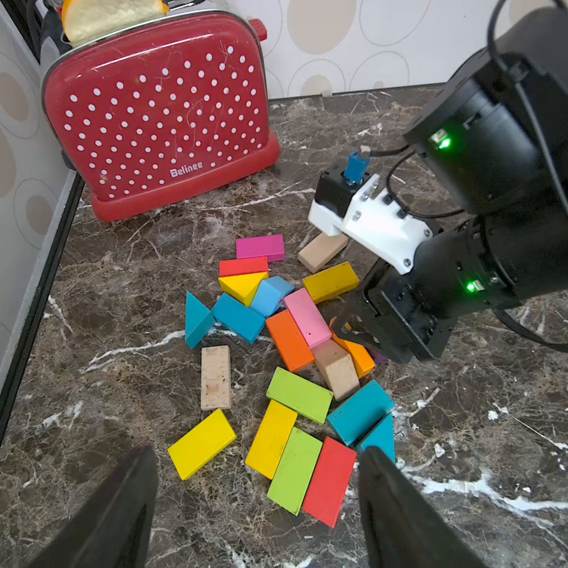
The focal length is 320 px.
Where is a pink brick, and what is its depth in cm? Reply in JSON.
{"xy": [302, 308], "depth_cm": 35.5}
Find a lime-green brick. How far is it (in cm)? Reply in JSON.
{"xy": [290, 483], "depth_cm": 28.0}
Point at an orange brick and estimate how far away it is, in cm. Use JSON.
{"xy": [296, 353], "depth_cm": 33.3}
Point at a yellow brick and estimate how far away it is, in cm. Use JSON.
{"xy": [198, 446], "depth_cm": 30.2}
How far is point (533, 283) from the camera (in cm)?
17.5
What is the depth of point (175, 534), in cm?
28.5
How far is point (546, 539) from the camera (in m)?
0.258
